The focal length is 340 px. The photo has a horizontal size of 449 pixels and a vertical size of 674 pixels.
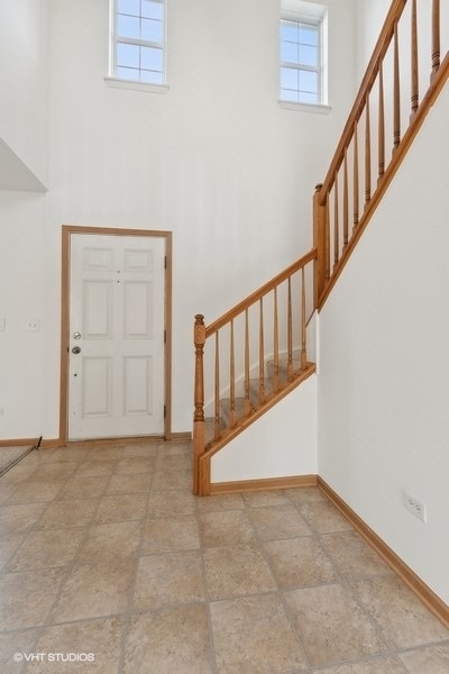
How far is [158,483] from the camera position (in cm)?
257

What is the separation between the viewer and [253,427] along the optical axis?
2426 millimetres

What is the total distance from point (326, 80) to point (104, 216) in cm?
298

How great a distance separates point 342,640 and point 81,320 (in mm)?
3106

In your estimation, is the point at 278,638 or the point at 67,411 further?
the point at 67,411

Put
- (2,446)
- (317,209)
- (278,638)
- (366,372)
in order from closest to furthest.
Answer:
(278,638) → (366,372) → (317,209) → (2,446)

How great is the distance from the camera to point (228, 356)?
12.0ft

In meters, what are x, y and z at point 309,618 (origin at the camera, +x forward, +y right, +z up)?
(1.38, 0.34, -1.14)

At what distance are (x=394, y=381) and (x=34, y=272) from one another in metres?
3.23

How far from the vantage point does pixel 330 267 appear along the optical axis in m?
2.51

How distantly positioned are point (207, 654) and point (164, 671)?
0.16 m

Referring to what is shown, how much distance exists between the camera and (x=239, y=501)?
2.29 m

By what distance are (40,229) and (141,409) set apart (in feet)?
6.61

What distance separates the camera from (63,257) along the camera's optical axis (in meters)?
3.31

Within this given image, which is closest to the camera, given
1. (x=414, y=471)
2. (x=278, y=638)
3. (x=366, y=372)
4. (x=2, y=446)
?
(x=278, y=638)

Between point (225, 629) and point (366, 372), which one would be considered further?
point (366, 372)

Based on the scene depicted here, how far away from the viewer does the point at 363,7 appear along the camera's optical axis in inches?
150

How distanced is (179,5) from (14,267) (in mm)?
3184

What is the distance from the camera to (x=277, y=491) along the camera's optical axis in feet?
8.00

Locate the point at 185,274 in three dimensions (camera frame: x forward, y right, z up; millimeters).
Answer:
(3523, -403, 648)

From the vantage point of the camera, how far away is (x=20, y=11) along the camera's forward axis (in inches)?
106

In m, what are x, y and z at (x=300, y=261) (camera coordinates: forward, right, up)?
(2.49, 0.56, 0.56)

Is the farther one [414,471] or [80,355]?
[80,355]
